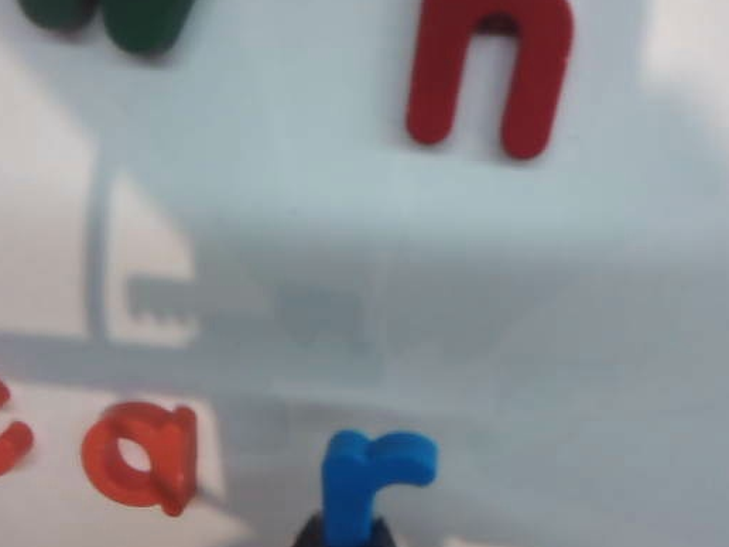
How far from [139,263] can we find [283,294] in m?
0.025

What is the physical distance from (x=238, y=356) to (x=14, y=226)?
0.142 ft

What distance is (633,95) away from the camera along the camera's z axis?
0.087 meters

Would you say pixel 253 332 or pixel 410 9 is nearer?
pixel 410 9

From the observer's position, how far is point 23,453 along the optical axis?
0.135m

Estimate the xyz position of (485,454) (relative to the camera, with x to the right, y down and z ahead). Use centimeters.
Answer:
(2.2, 3.3, 11.6)

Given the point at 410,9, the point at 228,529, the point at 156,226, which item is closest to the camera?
the point at 410,9

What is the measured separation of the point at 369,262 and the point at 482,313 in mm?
20

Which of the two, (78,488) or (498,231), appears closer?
(498,231)

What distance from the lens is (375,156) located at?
0.320ft

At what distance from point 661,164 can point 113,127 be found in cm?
8.3

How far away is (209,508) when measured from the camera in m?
0.134

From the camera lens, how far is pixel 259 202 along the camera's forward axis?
0.104 metres

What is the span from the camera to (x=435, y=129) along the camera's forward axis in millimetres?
91

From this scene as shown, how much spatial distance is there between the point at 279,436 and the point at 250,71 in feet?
0.217

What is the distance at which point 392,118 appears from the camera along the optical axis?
3.73 inches

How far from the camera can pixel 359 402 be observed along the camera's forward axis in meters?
0.116

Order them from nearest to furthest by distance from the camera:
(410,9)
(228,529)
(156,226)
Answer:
(410,9), (156,226), (228,529)

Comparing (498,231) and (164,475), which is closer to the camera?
(498,231)

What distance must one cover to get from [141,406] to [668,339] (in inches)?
3.75

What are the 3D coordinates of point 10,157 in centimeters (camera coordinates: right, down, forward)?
(-5.7, -1.9, 10.9)

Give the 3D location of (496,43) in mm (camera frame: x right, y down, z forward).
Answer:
(18, -31, 87)

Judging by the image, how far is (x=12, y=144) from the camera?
0.353 ft
